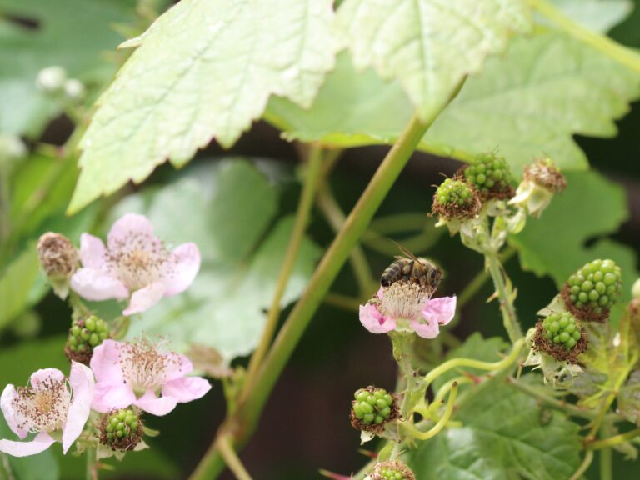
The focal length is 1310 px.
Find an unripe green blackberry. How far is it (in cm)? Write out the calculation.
Pixel: (593, 290)
Edge pixels: (573, 314), (615, 262)
Size in pixels = √((615 - 573)² + (314 - 262)²) = 67 px
True size ≈ 1.3 cm
Distance from the camera = focal length · true size / size in pixels = 1310 · 1.3 / 67 = 25.4 cm
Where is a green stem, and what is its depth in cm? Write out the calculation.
Pixel: (287, 265)
Edge pixels: (245, 397), (320, 150)
Size in pixels = √((320 - 245)² + (397 - 150)²) = 258 px
True size ≈ 7.2 cm
Distance from the camera = focal length · true size / size in pixels = 1310 · 7.2 / 258 = 36.6 cm
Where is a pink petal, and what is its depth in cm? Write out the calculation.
Pixel: (78, 403)
Edge pixels: (66, 452), (84, 365)
Size in pixels = √((84 - 66)² + (452 - 365)²) = 89 px
True size ≈ 1.7 cm
Distance from the camera = focal length · true size / size in pixels = 1310 · 1.7 / 89 = 25.0 cm
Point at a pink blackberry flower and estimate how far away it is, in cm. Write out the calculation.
Pixel: (134, 265)
Edge pixels: (74, 273), (199, 265)
Size in pixels = √((199 - 74)² + (273 - 265)²) = 125 px
True size ≈ 2.7 cm
Distance from the camera = focal length · true size / size in pixels = 1310 · 2.7 / 125 = 28.3 cm
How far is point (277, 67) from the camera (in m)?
0.262
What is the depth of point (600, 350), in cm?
25.8
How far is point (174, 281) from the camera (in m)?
0.284
